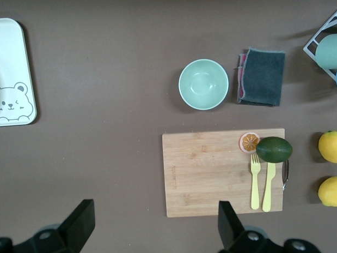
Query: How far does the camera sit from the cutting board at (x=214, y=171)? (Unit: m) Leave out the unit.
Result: 0.572
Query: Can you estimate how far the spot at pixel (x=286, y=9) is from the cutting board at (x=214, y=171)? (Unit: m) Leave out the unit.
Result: 0.460
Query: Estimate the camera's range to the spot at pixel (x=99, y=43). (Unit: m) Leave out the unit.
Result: 0.549
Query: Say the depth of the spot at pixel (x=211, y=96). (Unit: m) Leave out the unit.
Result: 0.536
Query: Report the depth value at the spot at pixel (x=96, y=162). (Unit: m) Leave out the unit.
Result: 0.589
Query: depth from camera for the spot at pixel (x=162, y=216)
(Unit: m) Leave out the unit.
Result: 0.605
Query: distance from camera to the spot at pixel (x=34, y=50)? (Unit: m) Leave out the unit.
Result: 0.554
